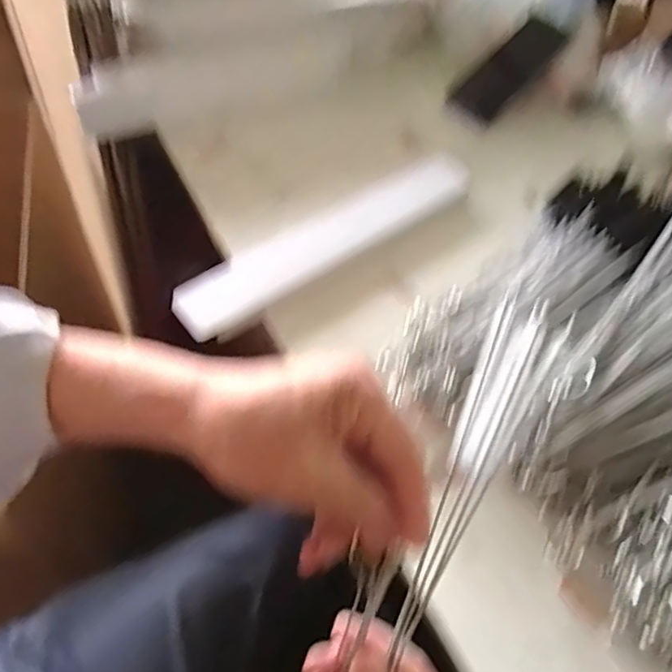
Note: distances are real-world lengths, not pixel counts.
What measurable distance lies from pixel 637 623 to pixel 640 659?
0.025 metres

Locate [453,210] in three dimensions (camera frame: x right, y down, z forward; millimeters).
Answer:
(121, -129, 595)

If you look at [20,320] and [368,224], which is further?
[368,224]

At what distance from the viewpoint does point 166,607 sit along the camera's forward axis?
494mm

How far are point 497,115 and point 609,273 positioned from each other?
0.291 meters

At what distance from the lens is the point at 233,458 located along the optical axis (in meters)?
0.249

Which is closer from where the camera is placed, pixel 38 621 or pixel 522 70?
pixel 38 621

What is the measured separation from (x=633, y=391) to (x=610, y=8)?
617 millimetres

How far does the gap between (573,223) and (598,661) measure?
0.356 meters

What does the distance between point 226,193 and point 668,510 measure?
495 millimetres

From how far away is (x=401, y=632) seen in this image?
29.1cm

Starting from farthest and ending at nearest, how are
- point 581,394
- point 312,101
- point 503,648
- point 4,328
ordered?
point 312,101 > point 581,394 > point 503,648 > point 4,328

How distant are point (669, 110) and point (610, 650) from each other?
0.573 meters

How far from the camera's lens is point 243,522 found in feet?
1.853

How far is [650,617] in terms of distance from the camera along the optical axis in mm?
372

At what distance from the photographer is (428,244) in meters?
0.572

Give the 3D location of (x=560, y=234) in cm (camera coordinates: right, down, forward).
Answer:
(20.6, -9.3, 52.6)

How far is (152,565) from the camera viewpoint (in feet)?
1.745

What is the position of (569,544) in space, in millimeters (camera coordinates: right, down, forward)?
(168, 151, 407)

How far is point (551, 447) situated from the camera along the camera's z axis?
0.430 m

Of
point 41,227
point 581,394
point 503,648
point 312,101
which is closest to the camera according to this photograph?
point 503,648

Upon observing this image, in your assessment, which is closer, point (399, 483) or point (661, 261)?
point (399, 483)

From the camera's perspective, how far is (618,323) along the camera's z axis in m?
0.461
